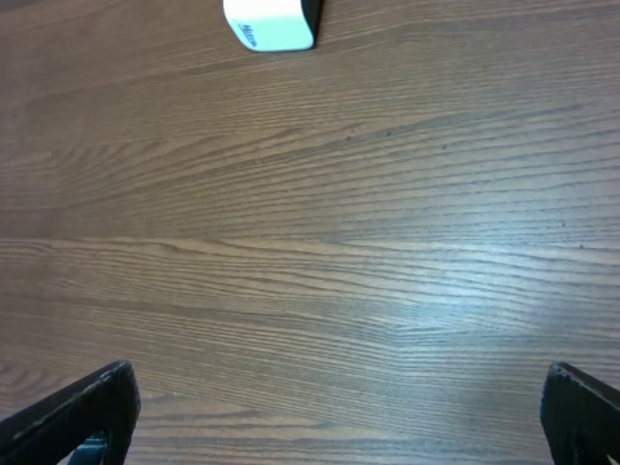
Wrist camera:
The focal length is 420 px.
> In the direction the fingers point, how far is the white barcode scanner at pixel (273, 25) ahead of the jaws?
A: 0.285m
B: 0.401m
B: 0.401m
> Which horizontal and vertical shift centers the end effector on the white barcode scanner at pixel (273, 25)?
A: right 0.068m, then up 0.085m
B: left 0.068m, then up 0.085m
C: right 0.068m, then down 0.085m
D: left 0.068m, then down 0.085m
B: left 0.068m, then up 0.085m
